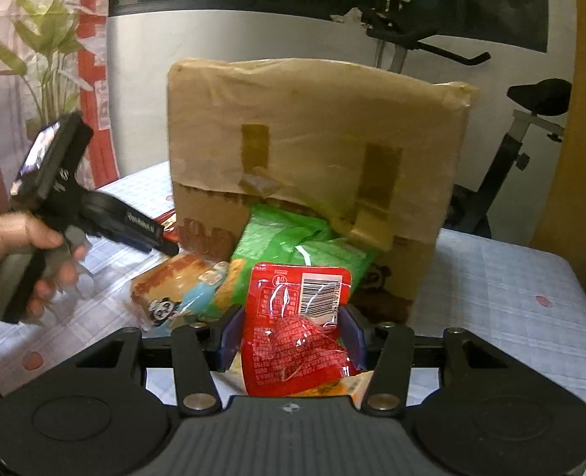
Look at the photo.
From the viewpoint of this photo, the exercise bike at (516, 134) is 72.0cm away.
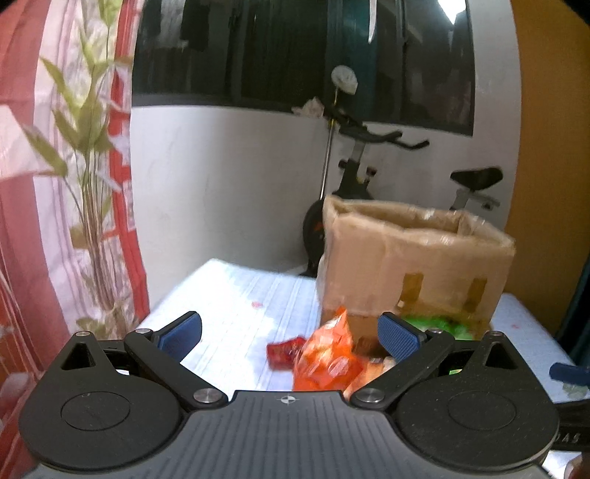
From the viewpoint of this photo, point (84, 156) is 46.7cm away.
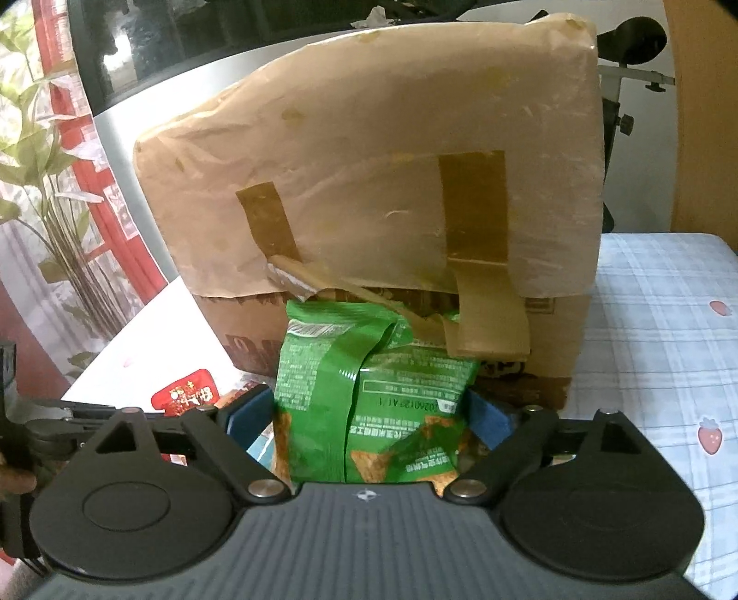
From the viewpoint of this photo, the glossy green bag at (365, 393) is 12.4cm away.
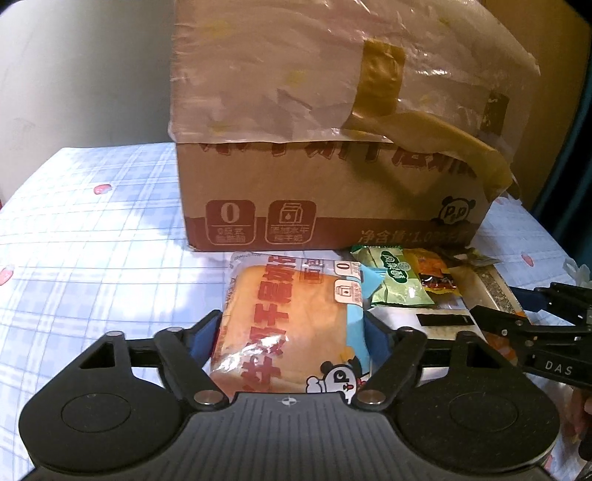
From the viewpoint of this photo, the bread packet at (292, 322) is 12.9cm away.
